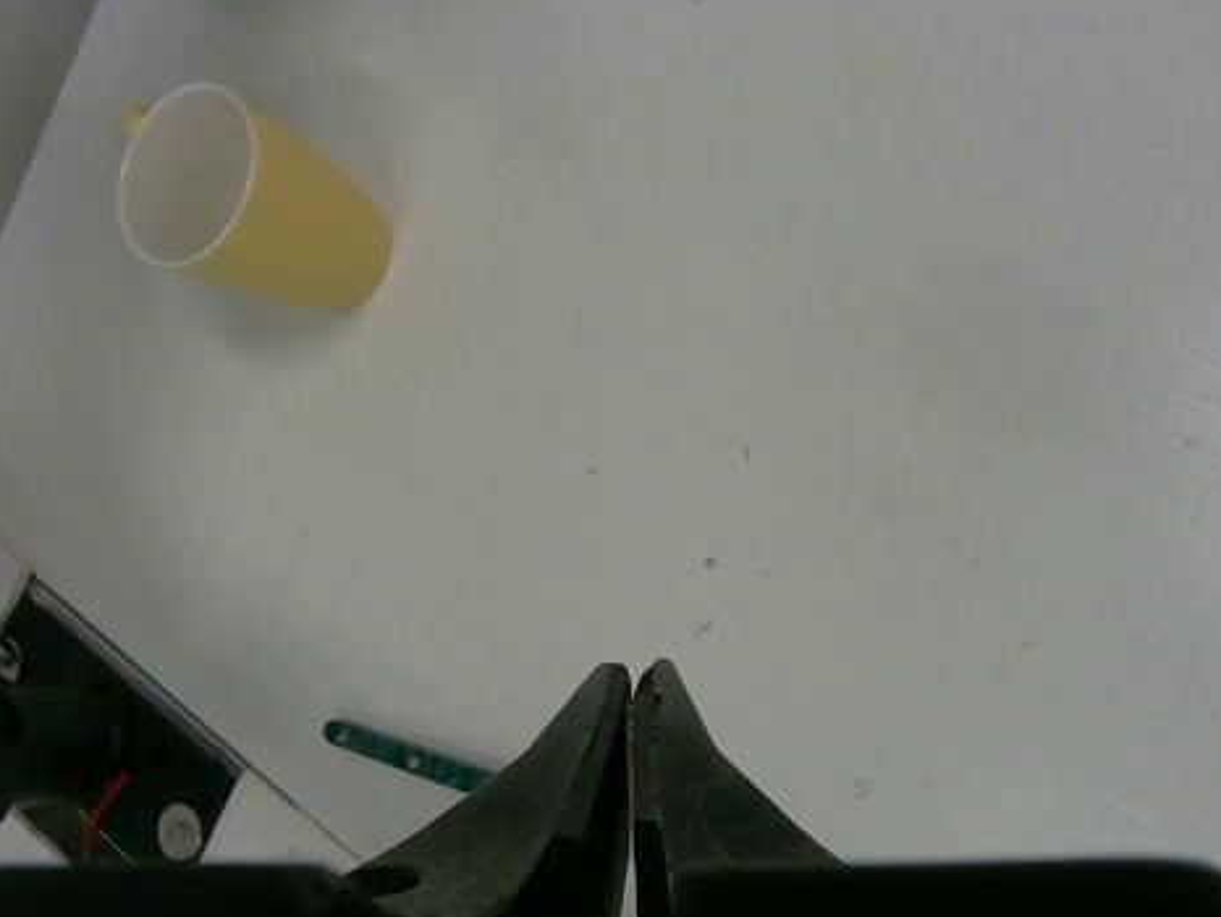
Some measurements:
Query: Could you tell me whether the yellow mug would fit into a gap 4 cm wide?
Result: No.
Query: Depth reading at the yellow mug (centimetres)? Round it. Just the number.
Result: 46
